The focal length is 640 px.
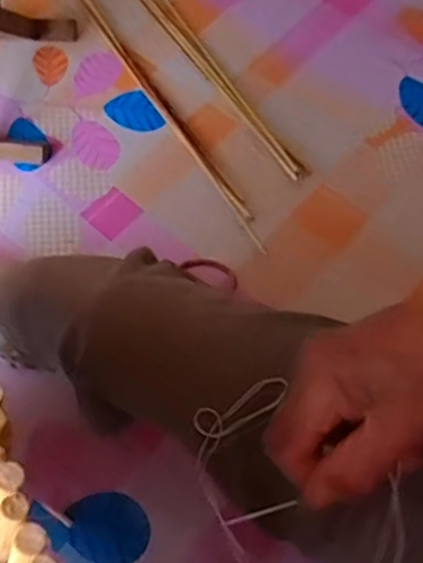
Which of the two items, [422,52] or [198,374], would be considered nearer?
[198,374]

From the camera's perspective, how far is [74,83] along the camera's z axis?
86.8 centimetres

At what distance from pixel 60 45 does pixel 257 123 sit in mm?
307

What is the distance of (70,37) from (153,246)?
340mm

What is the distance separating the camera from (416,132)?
82.4 centimetres

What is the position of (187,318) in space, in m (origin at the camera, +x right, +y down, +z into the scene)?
(-0.015, 0.022, 0.383)

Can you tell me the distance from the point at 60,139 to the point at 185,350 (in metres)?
0.534

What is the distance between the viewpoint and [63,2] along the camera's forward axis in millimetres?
927

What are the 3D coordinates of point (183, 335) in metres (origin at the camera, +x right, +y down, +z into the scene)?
(-0.017, 0.032, 0.385)

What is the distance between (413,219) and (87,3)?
1.796 feet

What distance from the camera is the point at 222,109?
0.845 meters

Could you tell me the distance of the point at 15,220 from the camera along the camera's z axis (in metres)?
0.788

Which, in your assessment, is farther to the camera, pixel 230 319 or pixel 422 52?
pixel 422 52

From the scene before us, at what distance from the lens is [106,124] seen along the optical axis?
84.1 cm

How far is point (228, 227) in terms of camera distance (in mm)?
789

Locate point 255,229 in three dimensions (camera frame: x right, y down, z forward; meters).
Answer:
(0.052, -0.063, 0.787)

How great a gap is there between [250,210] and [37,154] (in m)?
0.276

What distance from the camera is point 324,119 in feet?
2.733

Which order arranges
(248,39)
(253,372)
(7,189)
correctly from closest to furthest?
(253,372) < (7,189) < (248,39)

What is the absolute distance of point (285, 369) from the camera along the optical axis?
0.371 m

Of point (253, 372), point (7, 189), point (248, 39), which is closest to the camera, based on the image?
point (253, 372)

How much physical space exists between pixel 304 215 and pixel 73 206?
28.5 centimetres

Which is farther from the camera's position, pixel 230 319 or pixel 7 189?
pixel 7 189
